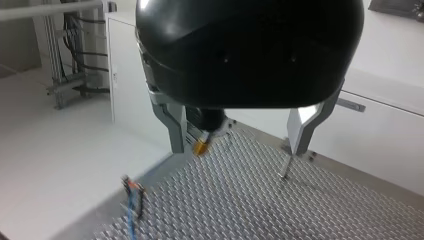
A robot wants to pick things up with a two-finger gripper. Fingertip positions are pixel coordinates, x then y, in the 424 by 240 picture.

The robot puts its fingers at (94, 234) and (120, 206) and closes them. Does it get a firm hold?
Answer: No

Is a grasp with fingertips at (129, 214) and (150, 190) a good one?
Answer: Yes

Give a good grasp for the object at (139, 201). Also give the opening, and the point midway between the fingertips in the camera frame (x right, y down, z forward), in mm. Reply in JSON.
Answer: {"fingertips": [[116, 187], [153, 210]], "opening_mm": 66, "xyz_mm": [-106, 96, 405]}

